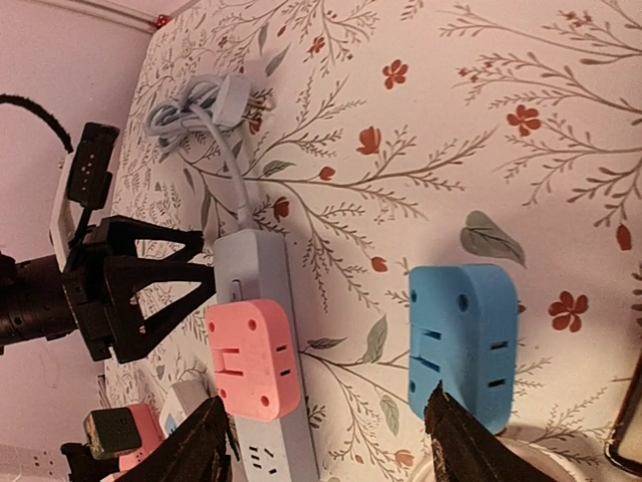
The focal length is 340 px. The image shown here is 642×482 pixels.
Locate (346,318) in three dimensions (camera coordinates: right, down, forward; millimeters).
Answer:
(13, 43, 181)

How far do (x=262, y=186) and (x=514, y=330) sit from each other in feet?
0.60

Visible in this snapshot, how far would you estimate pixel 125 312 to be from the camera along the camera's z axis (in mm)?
176

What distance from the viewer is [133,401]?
432mm

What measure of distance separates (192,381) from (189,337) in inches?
1.67

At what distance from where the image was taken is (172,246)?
32.8cm

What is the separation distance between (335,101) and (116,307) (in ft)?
0.58

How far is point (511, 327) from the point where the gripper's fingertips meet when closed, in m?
0.06

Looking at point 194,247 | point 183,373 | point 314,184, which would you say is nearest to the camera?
point 314,184

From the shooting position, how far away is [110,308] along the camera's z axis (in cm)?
17.0

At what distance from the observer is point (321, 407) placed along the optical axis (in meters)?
0.19

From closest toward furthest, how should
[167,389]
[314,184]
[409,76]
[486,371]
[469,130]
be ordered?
[486,371], [469,130], [409,76], [314,184], [167,389]

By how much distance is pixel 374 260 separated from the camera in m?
0.17

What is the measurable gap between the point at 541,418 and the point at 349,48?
220 millimetres

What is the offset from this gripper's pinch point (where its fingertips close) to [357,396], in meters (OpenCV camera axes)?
(0.018, 0.034, 0.080)

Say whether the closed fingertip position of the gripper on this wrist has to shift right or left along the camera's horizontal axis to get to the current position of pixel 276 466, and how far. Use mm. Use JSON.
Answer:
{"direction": "left", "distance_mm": 29}

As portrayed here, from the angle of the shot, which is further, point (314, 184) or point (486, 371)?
point (314, 184)

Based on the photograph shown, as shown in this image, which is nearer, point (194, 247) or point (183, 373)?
point (194, 247)

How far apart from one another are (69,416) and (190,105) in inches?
29.32

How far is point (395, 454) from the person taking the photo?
0.506 feet

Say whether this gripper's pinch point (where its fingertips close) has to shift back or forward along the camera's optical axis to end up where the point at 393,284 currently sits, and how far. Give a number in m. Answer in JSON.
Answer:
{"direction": "forward", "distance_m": 0.070}

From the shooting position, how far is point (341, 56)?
0.625 feet

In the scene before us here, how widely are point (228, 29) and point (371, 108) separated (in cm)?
21.4

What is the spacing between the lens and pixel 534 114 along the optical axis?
0.12 metres

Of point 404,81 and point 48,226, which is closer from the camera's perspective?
point 404,81

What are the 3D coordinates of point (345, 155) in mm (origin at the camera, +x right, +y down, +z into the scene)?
(13, -46, 186)

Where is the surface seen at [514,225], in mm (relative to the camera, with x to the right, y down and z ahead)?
(79, -6, 126)
